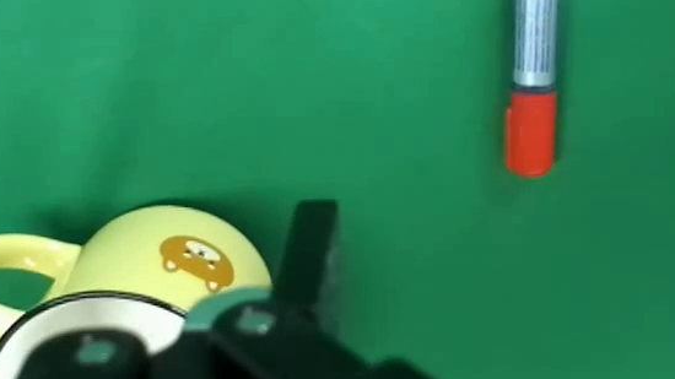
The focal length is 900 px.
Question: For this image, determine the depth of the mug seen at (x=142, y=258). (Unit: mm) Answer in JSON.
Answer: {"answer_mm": 336}

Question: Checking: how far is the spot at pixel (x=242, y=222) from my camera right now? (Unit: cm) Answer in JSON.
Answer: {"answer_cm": 39.2}

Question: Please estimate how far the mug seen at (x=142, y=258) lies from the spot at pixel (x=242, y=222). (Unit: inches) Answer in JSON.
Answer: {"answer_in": 2.5}

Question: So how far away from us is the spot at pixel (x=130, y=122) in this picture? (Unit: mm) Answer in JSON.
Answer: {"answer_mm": 377}

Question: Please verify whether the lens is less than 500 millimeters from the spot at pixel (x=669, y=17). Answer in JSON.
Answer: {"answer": true}

